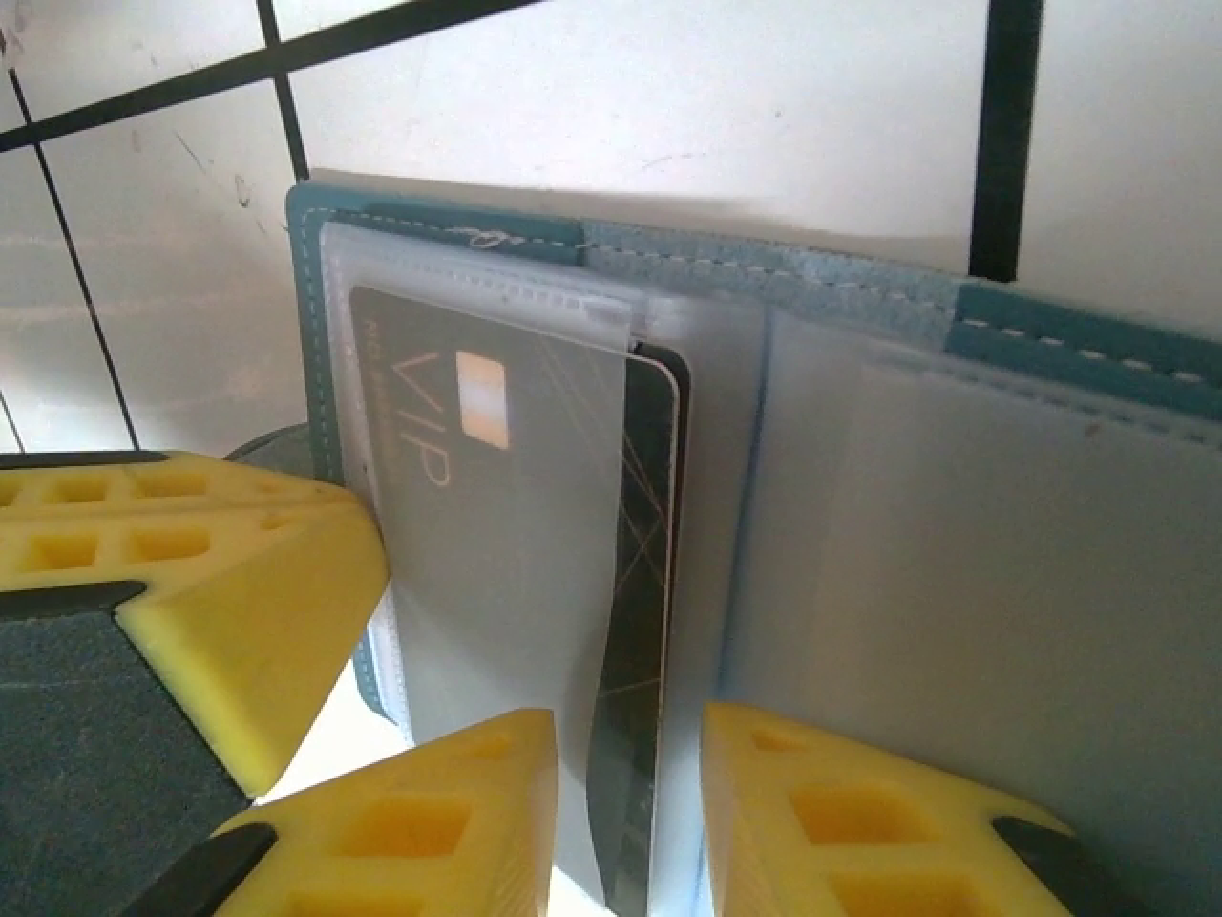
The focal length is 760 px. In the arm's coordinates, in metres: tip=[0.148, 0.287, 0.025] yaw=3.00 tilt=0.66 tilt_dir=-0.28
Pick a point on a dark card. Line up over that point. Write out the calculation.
Dark card: at (655, 535)
Spot straight below the gripper: (647, 725)
Gap right in the image ≈ 0.001 m
Gap up in the image ≈ 0.027 m
Image right, in the arm's axes = (cos(yaw), sin(yaw)) = (cos(3.00), sin(3.00)) = (-0.990, 0.141)
Image up, in the arm's axes = (-sin(yaw), cos(yaw)) = (-0.141, -0.990)
Move = gap right · image right + gap up · image up = 0.001 · (-0.990, 0.141) + 0.027 · (-0.141, -0.990) = (-0.005, -0.027) m
Goal = tip + move = (0.148, 0.287) + (-0.005, -0.027) = (0.143, 0.260) m
Distance to move = √((-0.005)² + (-0.027)²) = 0.027 m
Lined up before the move (within 0.02 m)? 0.027 ≥ 0.02, so no
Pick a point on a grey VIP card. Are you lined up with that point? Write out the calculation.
Grey VIP card: at (478, 518)
Spot straight below the gripper: (647, 725)
Gap right in the image ≈ -0.028 m
Gap up in the image ≈ 0.021 m
Image right, in the arm's axes = (cos(yaw), sin(yaw)) = (cos(3.00), sin(3.00)) = (-0.990, 0.141)
Image up, in the arm's axes = (-sin(yaw), cos(yaw)) = (-0.141, -0.990)
Move = gap right · image right + gap up · image up = -0.028 · (-0.990, 0.141) + 0.021 · (-0.141, -0.990) = (0.025, -0.025) m
Goal = tip + move = (0.148, 0.287) + (0.025, -0.025) = (0.173, 0.262) m
Distance to move = √(0.025² + (-0.025)²) = 0.035 m
Lined up (within 0.02 m)? 0.035 ≥ 0.02, so no
